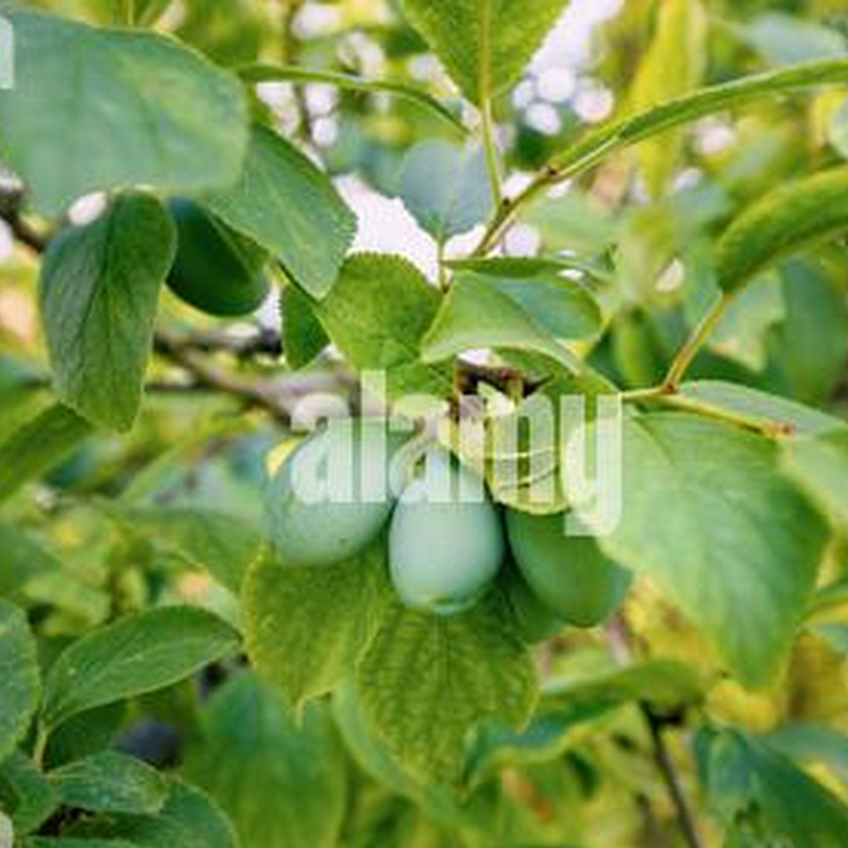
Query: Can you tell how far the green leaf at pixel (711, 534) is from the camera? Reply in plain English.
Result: The range from the camera to the green leaf at pixel (711, 534) is 44 centimetres.
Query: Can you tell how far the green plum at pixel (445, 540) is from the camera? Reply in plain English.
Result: The range from the camera to the green plum at pixel (445, 540) is 49 centimetres.
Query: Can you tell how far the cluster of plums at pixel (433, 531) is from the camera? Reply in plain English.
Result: The range from the camera to the cluster of plums at pixel (433, 531) is 49 centimetres.
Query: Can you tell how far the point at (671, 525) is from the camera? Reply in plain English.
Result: The range from the camera to the point at (671, 525) is 44 centimetres.
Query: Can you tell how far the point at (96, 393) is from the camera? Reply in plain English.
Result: The range from the camera to the point at (96, 393) is 55 centimetres.
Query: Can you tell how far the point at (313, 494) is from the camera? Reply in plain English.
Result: The range from the camera to the point at (313, 494) is 50 centimetres.
